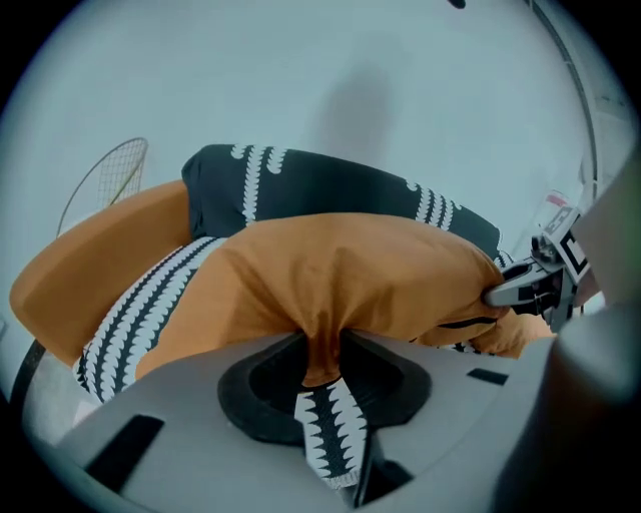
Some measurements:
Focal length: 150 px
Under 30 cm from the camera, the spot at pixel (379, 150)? No.
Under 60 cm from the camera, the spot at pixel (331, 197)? Yes.
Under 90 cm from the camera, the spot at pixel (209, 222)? Yes.
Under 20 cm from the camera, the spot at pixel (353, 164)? No.
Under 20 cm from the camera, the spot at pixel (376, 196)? No.
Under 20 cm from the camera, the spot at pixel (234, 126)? No.
